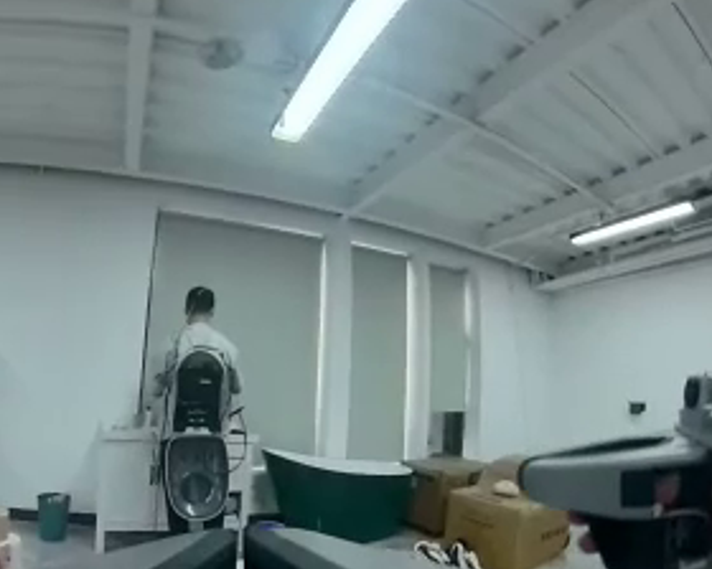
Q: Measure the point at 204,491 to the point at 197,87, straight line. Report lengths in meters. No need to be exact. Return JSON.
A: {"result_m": 2.3}
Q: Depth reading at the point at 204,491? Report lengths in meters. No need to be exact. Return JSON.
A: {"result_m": 1.6}
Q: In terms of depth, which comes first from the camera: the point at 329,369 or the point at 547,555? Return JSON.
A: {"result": "point at 547,555"}
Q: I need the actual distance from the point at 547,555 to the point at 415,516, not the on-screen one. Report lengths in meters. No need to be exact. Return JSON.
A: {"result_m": 1.0}
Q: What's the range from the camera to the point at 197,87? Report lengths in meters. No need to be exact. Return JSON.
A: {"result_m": 2.1}
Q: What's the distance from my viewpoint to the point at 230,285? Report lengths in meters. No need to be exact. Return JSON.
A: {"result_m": 3.0}
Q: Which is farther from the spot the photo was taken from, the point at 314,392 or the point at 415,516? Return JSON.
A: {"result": "point at 314,392"}
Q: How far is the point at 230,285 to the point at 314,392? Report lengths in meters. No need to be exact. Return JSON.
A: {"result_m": 1.2}
